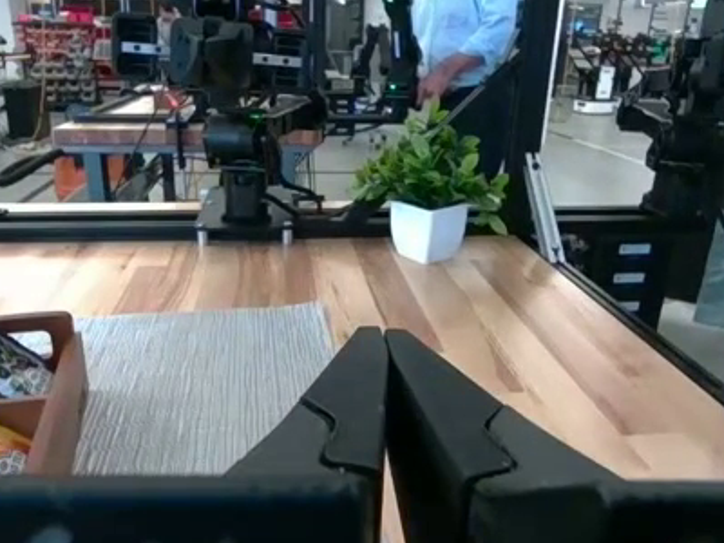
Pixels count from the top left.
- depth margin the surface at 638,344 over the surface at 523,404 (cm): 10.6
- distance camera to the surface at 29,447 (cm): 32.9
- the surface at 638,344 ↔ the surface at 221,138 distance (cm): 49.8
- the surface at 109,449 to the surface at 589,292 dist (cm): 52.2
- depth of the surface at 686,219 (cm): 94.9
